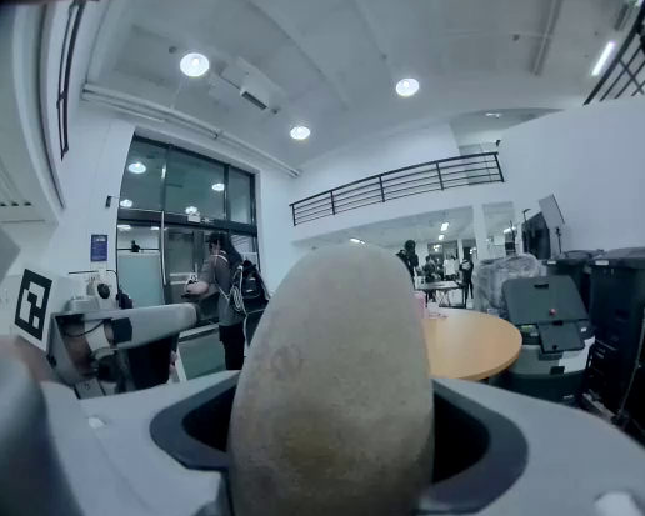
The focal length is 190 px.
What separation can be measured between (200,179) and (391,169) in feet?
16.18

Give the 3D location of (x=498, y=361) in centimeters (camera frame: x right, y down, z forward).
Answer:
(56.7, 32.0, 41.2)

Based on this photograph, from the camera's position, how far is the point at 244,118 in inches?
165.96

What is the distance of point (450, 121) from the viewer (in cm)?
408.6

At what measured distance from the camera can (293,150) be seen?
5.70 meters

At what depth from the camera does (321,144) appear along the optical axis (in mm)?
5574

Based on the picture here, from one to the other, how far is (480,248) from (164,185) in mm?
7077

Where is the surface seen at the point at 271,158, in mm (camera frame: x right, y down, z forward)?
(-1480, -2944, 5216)

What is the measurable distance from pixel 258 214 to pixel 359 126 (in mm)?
3898

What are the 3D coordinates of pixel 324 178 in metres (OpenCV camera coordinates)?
(0.048, -2.520, 5.785)

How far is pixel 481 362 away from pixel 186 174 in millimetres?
5649

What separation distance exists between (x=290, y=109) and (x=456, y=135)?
4858 mm

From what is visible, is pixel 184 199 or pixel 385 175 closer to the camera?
pixel 184 199

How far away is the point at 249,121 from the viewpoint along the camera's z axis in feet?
14.37

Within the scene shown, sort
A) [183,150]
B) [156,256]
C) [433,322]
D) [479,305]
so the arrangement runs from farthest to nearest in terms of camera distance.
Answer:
[183,150], [156,256], [479,305], [433,322]

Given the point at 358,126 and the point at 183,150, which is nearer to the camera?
the point at 183,150

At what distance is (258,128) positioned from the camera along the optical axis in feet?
15.30

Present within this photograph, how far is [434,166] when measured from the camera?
4.21m

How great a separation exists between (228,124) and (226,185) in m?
1.62

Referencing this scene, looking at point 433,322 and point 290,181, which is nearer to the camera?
point 433,322

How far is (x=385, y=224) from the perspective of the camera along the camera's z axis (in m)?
5.02

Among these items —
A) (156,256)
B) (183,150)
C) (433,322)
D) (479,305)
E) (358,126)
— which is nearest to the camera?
(433,322)

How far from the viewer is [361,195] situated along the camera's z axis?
5.11 m
